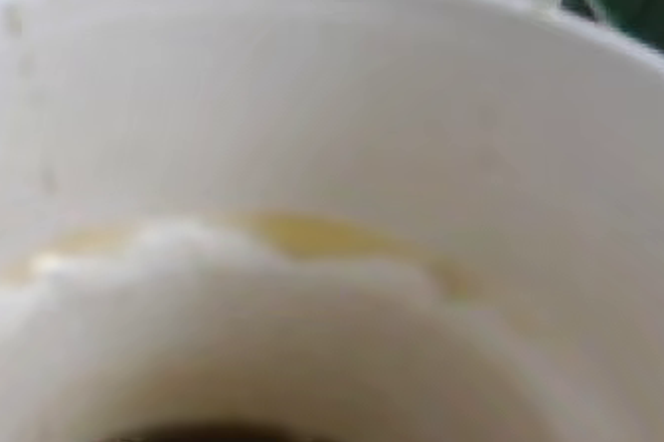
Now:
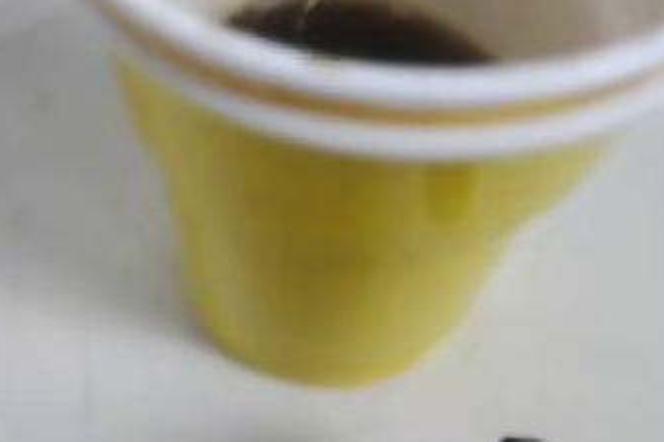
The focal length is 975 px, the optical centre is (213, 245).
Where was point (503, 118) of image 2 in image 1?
out of view
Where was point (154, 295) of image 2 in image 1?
out of view
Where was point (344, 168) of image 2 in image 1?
out of view
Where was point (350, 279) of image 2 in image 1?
out of view
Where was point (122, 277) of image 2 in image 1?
out of view
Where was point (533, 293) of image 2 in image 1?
out of view
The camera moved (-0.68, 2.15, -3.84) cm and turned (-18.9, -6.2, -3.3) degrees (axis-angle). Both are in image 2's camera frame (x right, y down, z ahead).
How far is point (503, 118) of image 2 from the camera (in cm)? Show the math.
Match in image 1: out of view, so can't triangulate
Estimated depth ≈ 8.2 cm
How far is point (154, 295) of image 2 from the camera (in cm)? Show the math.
Match in image 1: out of view, so can't triangulate
Estimated depth ≈ 15.9 cm
